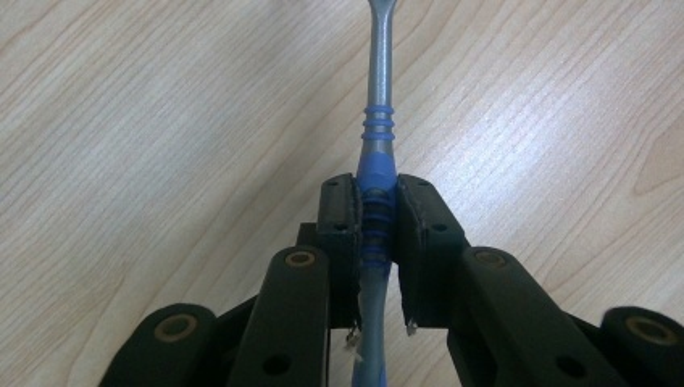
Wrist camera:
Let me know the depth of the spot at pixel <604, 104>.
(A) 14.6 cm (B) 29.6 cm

A

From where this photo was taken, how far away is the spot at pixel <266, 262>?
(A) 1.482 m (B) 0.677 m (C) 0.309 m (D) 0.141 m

D

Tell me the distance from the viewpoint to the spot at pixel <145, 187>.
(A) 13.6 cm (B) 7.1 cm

A

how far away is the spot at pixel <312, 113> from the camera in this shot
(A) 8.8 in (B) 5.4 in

B

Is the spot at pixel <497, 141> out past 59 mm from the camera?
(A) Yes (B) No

A

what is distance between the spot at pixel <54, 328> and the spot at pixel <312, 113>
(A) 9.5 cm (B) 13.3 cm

B

